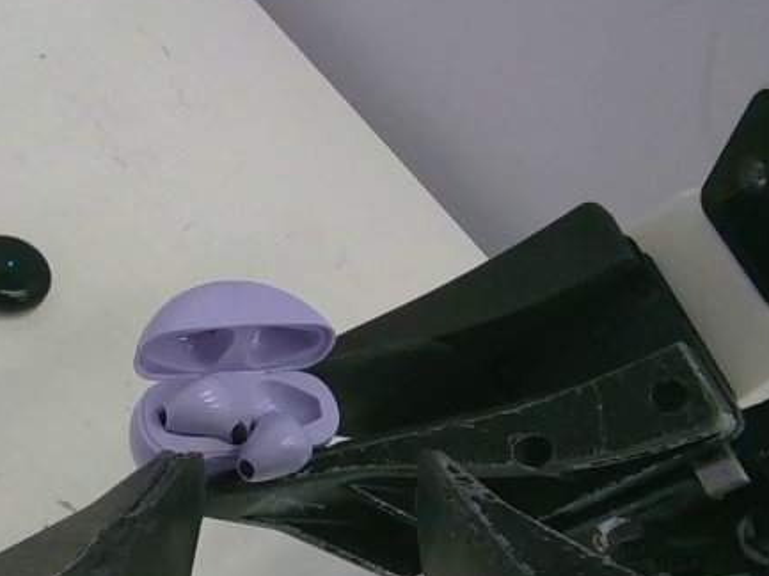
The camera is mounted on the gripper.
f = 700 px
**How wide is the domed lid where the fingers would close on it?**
Looks like 2.1 cm.

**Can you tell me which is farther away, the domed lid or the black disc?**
The black disc, I'd say.

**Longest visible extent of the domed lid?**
Around 4.1 cm long.

